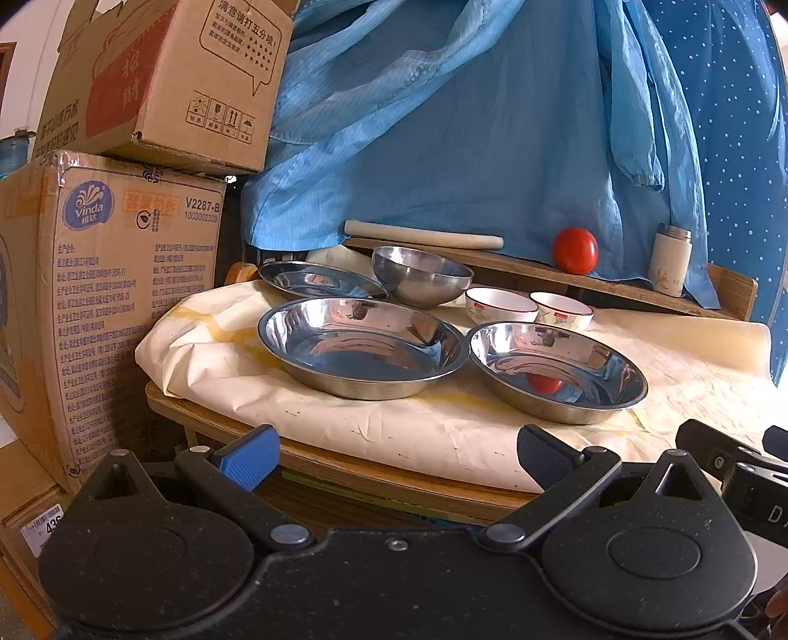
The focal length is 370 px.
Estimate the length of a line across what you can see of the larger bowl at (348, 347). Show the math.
Real size ≈ 14.5 cm
Opposite edges: (260, 338), (465, 360)
Size in the image = √((465 - 260)² + (360 - 338)²) = 206 px
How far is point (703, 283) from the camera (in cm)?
45.3
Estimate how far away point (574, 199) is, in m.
0.471
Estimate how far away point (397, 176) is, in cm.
50.7
